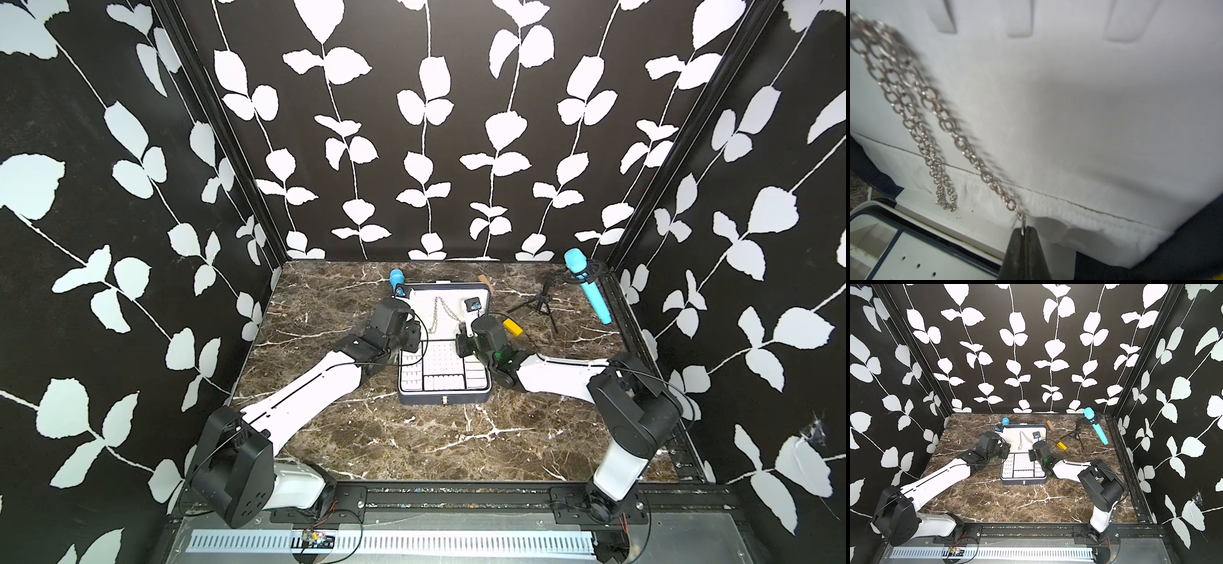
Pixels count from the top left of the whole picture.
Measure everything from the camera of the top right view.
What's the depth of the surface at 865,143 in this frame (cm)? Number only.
11.9
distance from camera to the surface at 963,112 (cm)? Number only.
6.8
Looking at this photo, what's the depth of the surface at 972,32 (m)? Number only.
0.048
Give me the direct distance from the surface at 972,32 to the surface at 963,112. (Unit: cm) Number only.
3.1
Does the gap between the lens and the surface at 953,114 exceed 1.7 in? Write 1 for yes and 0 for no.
1
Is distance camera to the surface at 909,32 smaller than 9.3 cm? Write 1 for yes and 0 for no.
1
